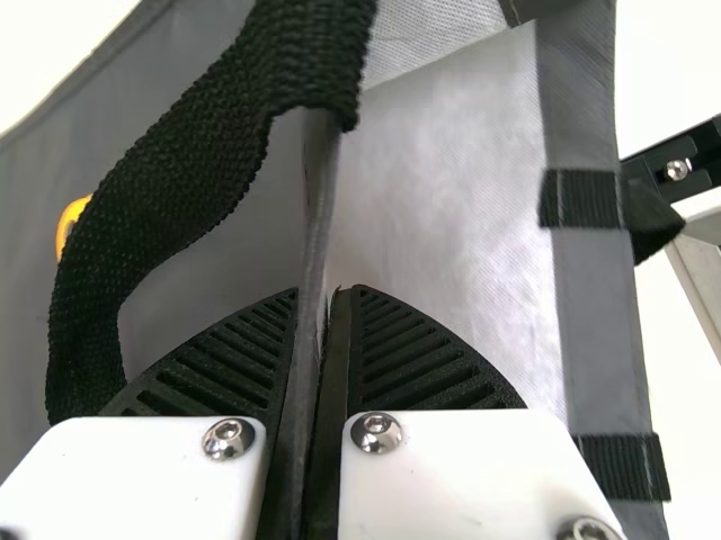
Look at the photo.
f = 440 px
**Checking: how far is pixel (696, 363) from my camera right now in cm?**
44.1 cm

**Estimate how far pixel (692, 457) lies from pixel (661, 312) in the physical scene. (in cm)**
15.1 cm

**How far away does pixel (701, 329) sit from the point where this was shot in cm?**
43.5 cm

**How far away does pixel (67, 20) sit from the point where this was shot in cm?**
47.7 cm

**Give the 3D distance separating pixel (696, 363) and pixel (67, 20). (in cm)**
75.4 cm

